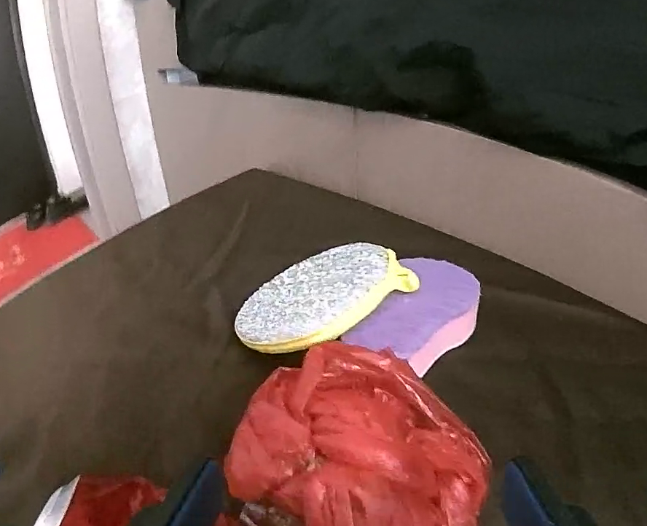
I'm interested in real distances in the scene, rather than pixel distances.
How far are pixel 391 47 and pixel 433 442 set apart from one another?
290 millimetres

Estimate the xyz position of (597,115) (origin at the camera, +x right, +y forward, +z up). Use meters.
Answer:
(0.170, 0.239, 0.103)

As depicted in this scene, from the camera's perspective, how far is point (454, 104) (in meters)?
0.317

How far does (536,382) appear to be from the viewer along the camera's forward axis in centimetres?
23.7

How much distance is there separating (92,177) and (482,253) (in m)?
0.683

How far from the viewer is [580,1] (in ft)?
0.697

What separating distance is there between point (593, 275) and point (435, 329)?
0.151 m

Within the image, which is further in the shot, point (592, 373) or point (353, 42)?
point (353, 42)

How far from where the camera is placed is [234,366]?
27.0cm

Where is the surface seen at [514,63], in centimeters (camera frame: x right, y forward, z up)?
(12.2, 26.0, 13.9)

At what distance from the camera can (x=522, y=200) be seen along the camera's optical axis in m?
0.318

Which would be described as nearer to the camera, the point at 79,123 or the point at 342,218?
the point at 342,218

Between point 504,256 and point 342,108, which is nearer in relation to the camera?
point 504,256

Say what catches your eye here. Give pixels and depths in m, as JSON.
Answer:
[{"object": "red plastic bag", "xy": [363, 468], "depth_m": 0.141}]

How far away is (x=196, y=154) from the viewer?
677 mm

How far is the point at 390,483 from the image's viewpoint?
137 mm

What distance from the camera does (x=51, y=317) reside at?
13.24 inches

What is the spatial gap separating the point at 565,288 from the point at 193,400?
278mm
